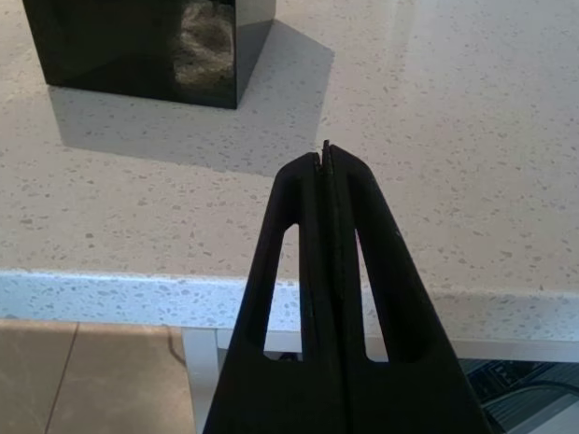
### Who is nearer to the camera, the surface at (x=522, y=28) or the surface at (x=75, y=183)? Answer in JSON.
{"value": "surface at (x=75, y=183)"}

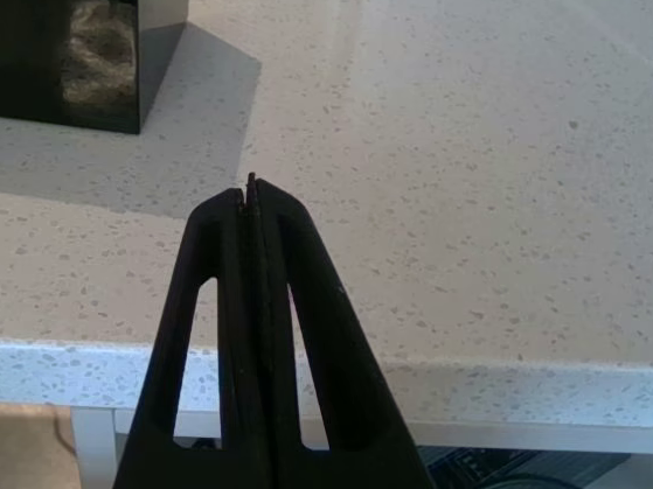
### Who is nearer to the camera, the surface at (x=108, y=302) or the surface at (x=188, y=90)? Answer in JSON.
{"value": "surface at (x=108, y=302)"}

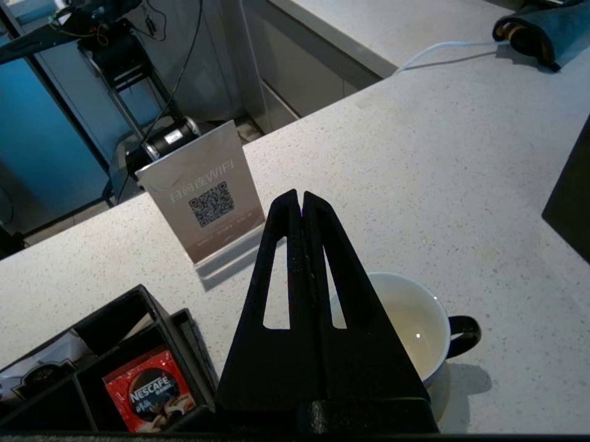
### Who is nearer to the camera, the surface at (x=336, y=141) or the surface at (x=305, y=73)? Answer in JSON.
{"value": "surface at (x=336, y=141)"}

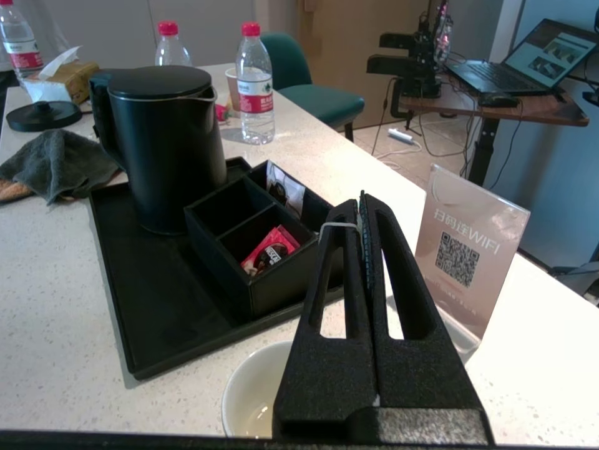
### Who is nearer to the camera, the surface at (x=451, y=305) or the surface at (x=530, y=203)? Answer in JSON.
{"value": "surface at (x=451, y=305)"}

